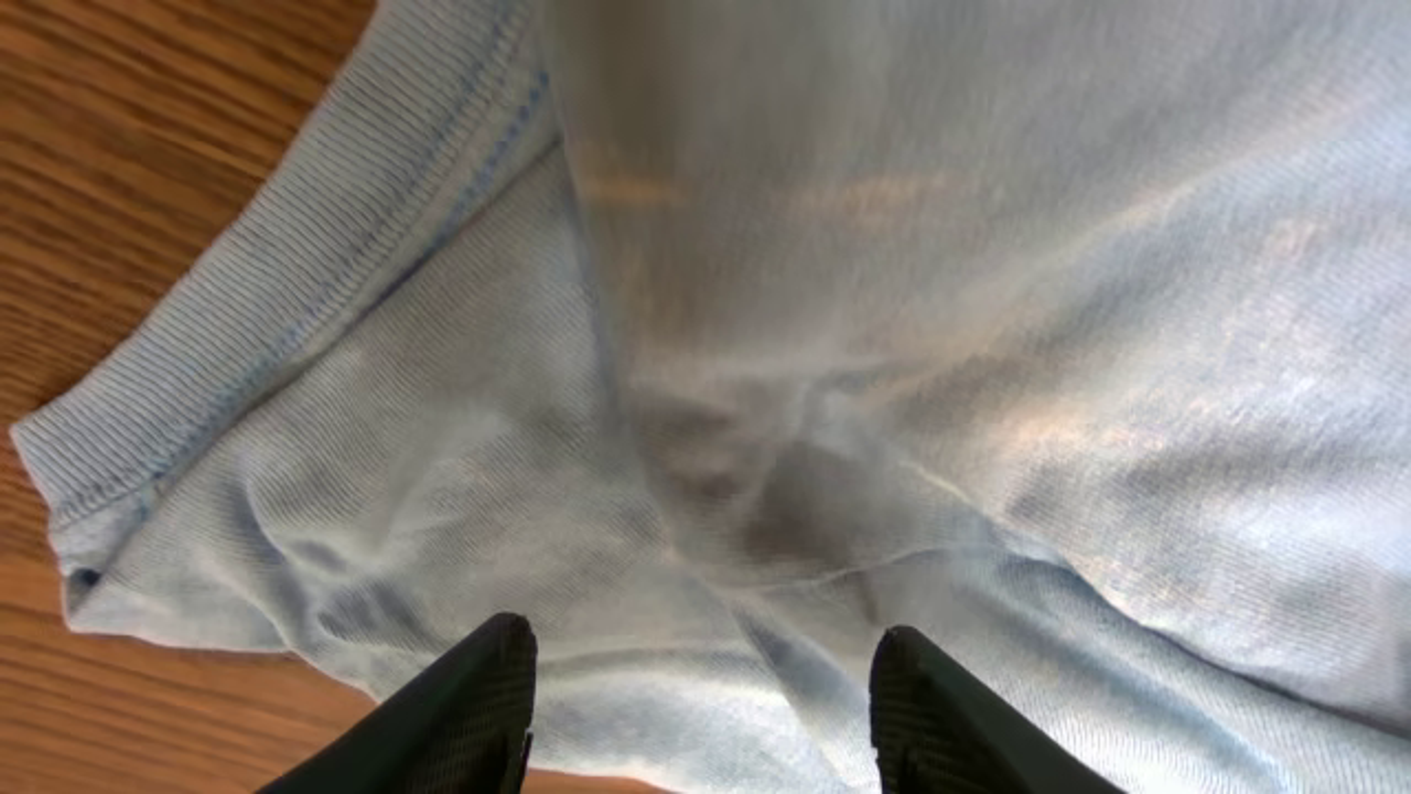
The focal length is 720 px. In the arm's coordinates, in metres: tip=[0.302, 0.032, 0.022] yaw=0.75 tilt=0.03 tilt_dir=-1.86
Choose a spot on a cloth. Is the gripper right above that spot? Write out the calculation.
Cloth: pixel (741, 331)
Going straight down, the gripper lands at: (707, 507)
Offset right in the picture ≈ 0.004 m
Offset up in the picture ≈ 0.034 m
Picture right, in the arm's axes = (cos(yaw), sin(yaw)) = (cos(0.75), sin(0.75)) = (0.732, 0.682)
Picture up, in the arm's axes = (-sin(yaw), cos(yaw)) = (-0.682, 0.732)
Move = offset right × picture right + offset up × picture up = 0.004 × (0.732, 0.682) + 0.034 × (-0.682, 0.732) = (-0.020, 0.028) m
Target = tip + move = (0.302, 0.032) + (-0.020, 0.028) = (0.282, 0.060) m
Length of the move = √((-0.020)² + 0.028²) = 0.034 m
Lined up (within 0.02 m)? 0.034 ≥ 0.02, so no
